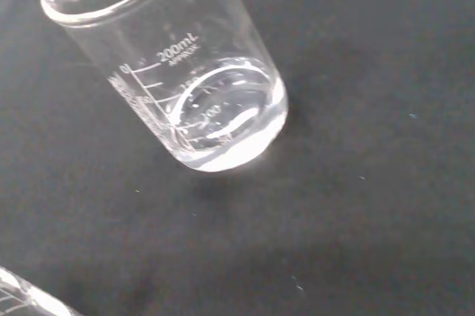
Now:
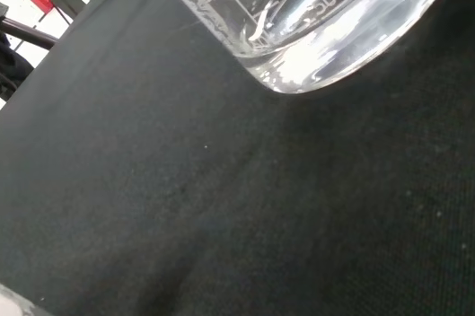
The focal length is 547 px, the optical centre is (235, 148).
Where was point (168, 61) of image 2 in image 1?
[72, 96]
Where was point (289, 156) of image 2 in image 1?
[203, 213]
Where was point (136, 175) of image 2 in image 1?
[78, 201]
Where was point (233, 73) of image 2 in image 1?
[145, 133]
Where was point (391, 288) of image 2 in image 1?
[265, 293]
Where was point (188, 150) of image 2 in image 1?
[122, 191]
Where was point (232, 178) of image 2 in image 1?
[165, 220]
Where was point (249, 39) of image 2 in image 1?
[180, 145]
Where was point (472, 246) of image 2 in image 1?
[296, 276]
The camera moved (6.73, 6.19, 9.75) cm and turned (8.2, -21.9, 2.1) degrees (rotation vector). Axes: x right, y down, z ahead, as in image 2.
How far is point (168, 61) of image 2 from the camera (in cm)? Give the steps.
Match in image 1: (72, 96)
Lens distortion: small
Corrected for the turn = (72, 96) rotated by (-8.2, 21.9, -2.1) degrees = (286, 178)
Disparity in x = 286 - 168 = 118 px
Pixels from centre = 286 - 235 = 51 px
Depth = (focal length * move right - pixels from centre * move ahead) / disparity = (547 * 6.73 - 51 * 9.75) / 118 = (3681.31 - 497.25) / 118 = 3184.06 / 118 = 27.0 cm
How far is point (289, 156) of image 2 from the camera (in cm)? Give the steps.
Match in image 1: (203, 213)
Lens distortion: small
Corrected for the turn = (203, 213) rotated by (-8.2, 21.9, -2.1) degrees = (425, 298)
Disparity in y = 298 - 156 = 142 px
Pixels from centre = 298 - 148 = 150 px
Depth = (focal length * move down - pixels from centre * move ahead) / disparity = (547 * 6.19 - 150 * 9.75) / 142 = (3385.93 - 1462.5) / 142 = 1923.43 / 142 = 13.5 cm
